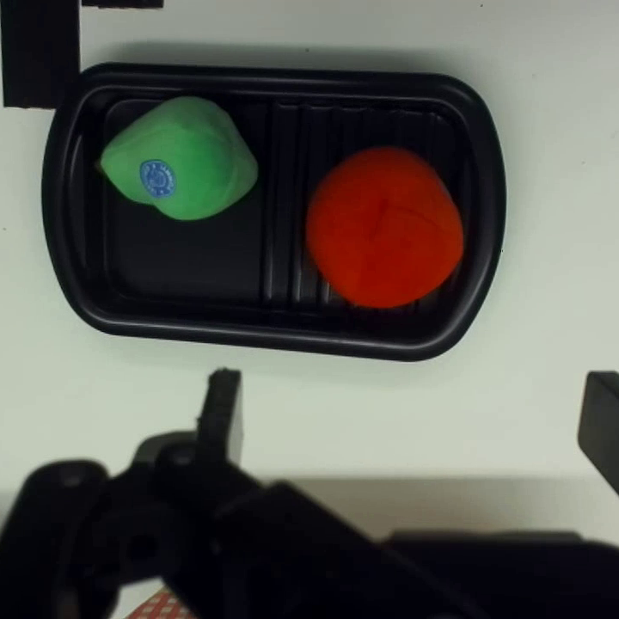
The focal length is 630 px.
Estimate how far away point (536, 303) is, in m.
0.362
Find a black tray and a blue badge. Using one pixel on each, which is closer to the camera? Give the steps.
Black tray: pixel (210, 280), depth ≈ 38.5 cm
Blue badge: pixel (156, 174), depth ≈ 31.6 cm
Comparison: 31.6 < 38.5
Closer: blue badge
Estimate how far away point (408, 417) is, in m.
0.387
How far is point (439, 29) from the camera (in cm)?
33.9
